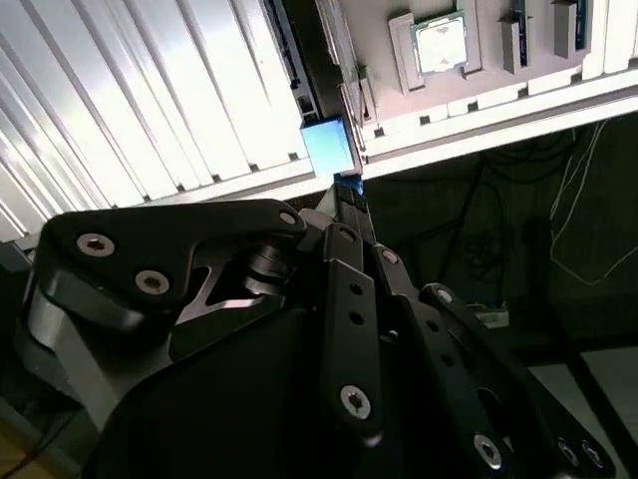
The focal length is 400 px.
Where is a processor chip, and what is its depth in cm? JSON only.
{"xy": [440, 37], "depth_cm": 28.2}
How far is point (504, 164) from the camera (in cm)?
122.6
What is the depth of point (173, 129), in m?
0.356
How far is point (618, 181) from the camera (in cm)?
124.5
